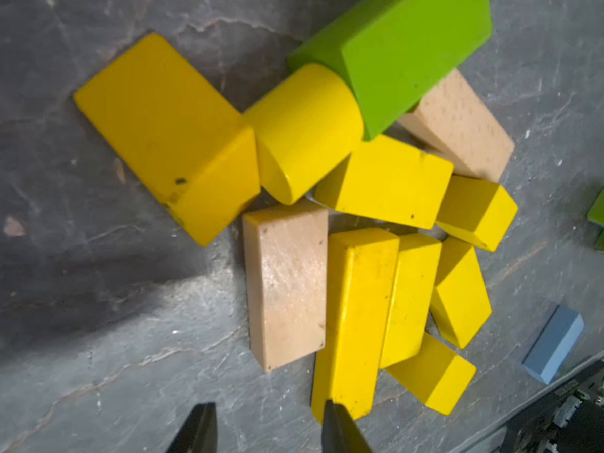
The displacement taking the green block at (418, 25) to the rounded yellow block at (307, 120), expressed in the camera's left/right, up/down and forward/back, is 3 cm left, 3 cm down and 0 cm back.
Considering only the image's vertical axis, the way the tan block at (452, 122) lies from the green block at (418, 25) is down.
Measured against the tan block at (452, 122), the rounded yellow block at (307, 120) falls to the left in the image.
The gripper backs away from the yellow brick at (165, 120) by moving to the right.
For the yellow brick at (165, 120) versus the green block at (418, 25) in the camera frame, the vertical direction is down.
